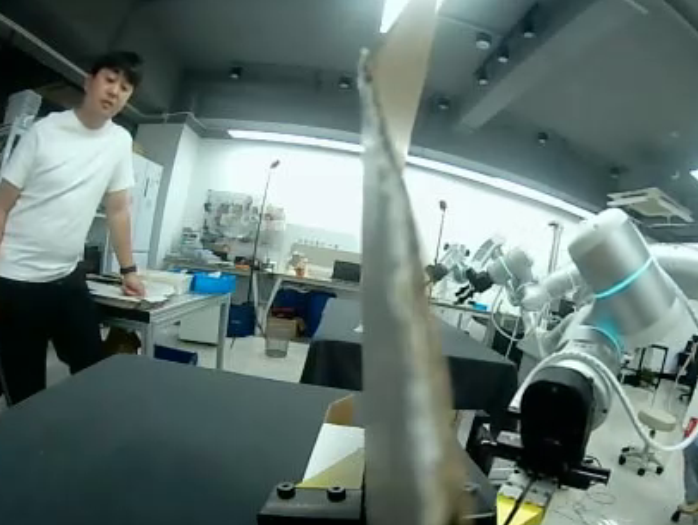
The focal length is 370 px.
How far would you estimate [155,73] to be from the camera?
333.6cm

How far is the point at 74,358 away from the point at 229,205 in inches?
156.14

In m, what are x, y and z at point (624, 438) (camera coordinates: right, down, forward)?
(2.343, 1.382, 2.126)

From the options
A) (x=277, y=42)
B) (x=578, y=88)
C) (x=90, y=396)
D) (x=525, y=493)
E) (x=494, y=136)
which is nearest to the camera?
(x=525, y=493)

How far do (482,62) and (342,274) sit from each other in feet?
9.575

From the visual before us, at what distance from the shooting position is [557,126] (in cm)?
385.5

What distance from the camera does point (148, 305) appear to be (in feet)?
3.862

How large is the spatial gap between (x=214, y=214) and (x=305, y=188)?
1284 mm

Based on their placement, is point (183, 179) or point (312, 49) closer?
point (312, 49)

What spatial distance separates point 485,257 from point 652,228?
4.136m

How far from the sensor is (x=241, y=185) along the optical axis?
4755 millimetres

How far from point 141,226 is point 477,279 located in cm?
370.7

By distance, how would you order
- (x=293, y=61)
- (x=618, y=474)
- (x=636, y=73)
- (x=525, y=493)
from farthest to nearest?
(x=293, y=61) > (x=636, y=73) > (x=618, y=474) > (x=525, y=493)

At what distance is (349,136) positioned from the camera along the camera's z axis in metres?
4.336

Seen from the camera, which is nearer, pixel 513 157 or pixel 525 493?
pixel 525 493

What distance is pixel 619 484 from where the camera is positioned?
141.2 centimetres

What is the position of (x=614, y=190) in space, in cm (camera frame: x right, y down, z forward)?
(400.1, -131.6, 441.3)

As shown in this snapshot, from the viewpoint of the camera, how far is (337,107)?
14.071 feet

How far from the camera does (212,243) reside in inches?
182.89

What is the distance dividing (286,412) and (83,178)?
3.295 ft

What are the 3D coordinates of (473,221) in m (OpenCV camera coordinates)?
(1.742, -0.624, 4.904)

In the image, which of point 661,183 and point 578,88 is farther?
point 661,183

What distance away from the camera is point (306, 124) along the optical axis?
4.268 meters
